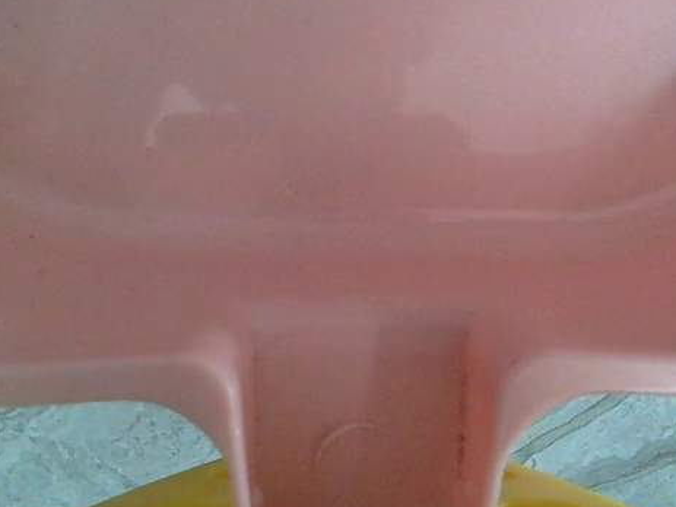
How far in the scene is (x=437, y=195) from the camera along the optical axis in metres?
0.08

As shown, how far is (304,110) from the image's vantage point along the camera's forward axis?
79 millimetres

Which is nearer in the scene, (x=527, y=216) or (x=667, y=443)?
(x=527, y=216)

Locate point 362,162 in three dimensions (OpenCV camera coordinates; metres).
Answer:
(0.004, -0.013, 0.081)

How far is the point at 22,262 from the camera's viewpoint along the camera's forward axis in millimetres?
68

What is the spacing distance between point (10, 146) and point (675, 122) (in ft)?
0.30

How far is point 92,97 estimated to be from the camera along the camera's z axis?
0.08 metres

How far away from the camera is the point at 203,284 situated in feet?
0.21

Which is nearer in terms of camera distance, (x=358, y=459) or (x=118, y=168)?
(x=358, y=459)

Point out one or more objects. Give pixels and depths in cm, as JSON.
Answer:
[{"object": "dustpan", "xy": [345, 130], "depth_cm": 8.0}]

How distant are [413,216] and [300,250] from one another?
0.02 meters

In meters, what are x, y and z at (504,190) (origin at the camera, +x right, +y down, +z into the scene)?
(0.024, -0.009, 0.081)

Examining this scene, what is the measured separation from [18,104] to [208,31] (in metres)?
0.03

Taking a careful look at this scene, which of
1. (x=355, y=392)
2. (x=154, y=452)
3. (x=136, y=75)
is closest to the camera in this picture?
(x=355, y=392)

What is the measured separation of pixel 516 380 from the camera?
49 mm

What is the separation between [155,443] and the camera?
14.5 centimetres

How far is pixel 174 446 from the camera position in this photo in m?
0.15

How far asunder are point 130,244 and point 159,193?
0.41 inches
